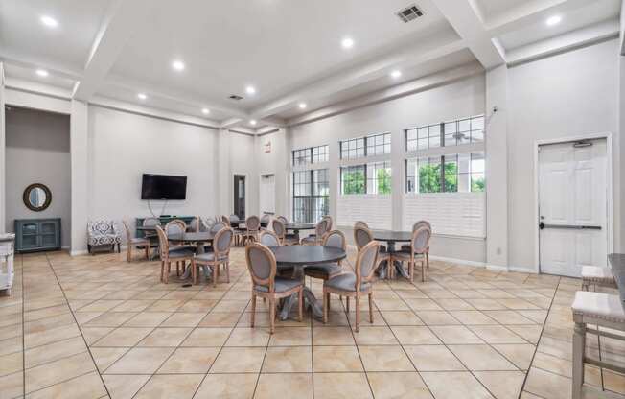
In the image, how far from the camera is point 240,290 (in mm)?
4305

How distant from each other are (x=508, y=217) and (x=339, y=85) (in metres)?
3.93

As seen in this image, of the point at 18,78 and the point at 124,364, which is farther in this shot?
the point at 18,78

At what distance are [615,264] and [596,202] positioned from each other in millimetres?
2799

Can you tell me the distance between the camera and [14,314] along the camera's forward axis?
11.1 feet

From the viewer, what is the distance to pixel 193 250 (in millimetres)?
4938

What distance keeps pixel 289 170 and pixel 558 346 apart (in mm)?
7649

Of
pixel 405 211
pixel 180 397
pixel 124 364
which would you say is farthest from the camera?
pixel 405 211

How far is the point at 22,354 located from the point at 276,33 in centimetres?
474

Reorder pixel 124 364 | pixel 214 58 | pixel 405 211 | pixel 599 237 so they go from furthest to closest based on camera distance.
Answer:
1. pixel 405 211
2. pixel 214 58
3. pixel 599 237
4. pixel 124 364

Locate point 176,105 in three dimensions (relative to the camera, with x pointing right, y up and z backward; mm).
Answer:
(-3559, 2453, -7938)

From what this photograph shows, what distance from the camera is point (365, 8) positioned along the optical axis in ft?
13.1

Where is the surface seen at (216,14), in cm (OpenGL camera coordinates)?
(-132, 252, -414)

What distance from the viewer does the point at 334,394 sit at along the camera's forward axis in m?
1.98

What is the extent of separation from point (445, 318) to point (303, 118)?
677 centimetres

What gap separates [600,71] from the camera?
4426 millimetres

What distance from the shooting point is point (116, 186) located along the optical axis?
7.57 m

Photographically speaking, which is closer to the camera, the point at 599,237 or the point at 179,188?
the point at 599,237

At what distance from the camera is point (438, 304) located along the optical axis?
12.0 ft

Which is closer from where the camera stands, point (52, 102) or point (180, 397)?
point (180, 397)

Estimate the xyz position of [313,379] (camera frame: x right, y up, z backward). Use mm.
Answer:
(10, -1278, -2150)

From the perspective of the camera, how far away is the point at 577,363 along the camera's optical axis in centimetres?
188

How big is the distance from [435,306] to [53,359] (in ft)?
12.2
